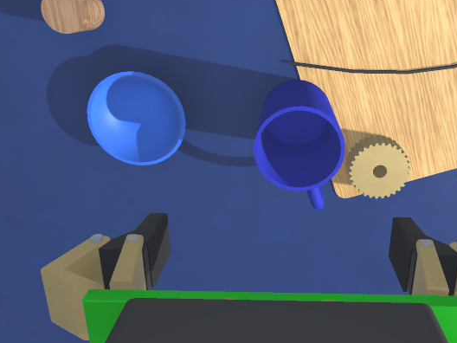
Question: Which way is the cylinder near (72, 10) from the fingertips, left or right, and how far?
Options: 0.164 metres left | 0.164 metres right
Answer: 0.164 metres left

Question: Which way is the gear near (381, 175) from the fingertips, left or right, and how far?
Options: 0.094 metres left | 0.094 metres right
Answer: 0.094 metres right

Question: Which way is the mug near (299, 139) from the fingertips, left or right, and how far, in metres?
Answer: 0.017 metres right.

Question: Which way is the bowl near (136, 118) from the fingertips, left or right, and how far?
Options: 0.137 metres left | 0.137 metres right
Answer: 0.137 metres left

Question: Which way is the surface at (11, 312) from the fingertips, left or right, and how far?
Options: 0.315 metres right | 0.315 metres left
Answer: 0.315 metres left

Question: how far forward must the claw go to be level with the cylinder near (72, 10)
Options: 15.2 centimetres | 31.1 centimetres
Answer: 15.2 centimetres

